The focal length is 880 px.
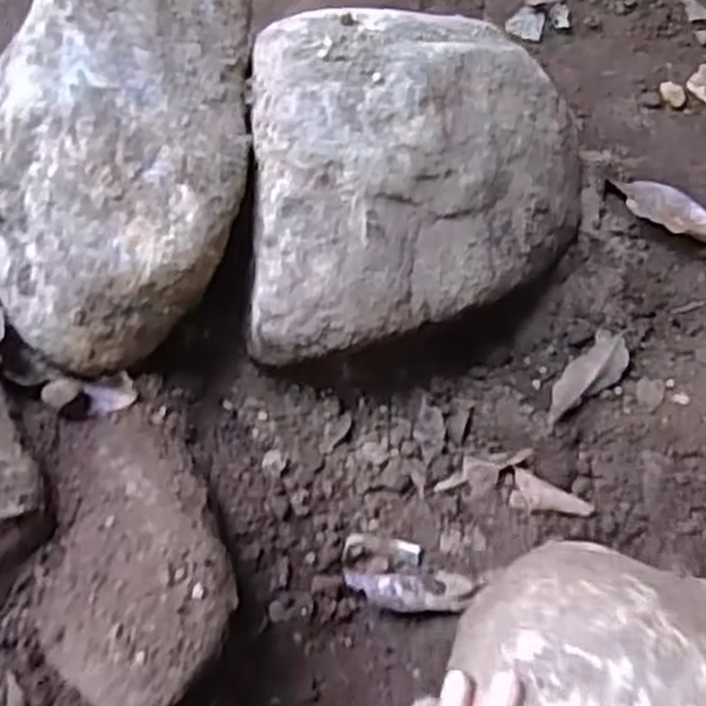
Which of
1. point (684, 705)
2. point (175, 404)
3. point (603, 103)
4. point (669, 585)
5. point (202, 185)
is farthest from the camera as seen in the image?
point (603, 103)

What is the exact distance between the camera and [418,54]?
0.520 metres

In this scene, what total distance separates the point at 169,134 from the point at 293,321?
0.135 m

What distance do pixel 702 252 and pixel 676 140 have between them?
0.108 metres

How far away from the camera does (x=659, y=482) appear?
0.597 meters

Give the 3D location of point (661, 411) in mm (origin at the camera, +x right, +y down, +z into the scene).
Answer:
(211, 39, 599)

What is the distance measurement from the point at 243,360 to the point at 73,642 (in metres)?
0.214

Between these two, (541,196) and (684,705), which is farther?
(541,196)

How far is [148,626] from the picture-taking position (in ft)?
1.564

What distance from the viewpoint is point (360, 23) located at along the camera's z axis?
21.45 inches

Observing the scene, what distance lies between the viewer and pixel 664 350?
0.621 meters

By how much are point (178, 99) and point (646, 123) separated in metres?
0.369

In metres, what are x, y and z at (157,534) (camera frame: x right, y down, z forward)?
(-0.107, 0.098, 0.511)

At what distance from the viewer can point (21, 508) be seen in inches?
20.29

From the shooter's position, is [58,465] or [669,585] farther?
[58,465]

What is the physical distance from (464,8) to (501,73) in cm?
20.8

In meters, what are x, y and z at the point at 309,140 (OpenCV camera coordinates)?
(-0.025, -0.125, 0.510)

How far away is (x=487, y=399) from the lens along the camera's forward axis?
1.997 ft

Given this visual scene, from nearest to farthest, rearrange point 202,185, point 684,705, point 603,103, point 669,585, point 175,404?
point 684,705
point 669,585
point 202,185
point 175,404
point 603,103

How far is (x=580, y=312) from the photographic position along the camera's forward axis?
629 mm

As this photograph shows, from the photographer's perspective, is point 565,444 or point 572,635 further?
point 565,444

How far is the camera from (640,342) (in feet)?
2.078

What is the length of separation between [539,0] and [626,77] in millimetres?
101
